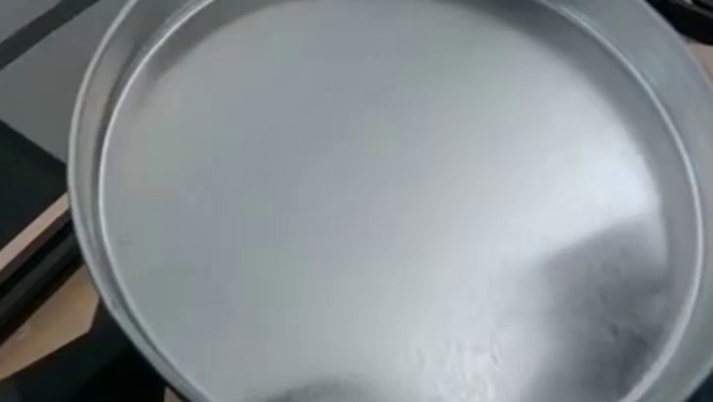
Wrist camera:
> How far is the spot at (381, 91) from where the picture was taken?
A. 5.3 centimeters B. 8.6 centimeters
B
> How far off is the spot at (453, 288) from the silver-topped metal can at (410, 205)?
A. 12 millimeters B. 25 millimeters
A
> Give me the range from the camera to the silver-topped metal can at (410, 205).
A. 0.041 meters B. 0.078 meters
B
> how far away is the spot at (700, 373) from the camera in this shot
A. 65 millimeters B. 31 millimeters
A
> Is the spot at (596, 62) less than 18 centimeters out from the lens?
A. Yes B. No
A
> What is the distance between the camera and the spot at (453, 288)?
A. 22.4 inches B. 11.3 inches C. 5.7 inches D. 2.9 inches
D
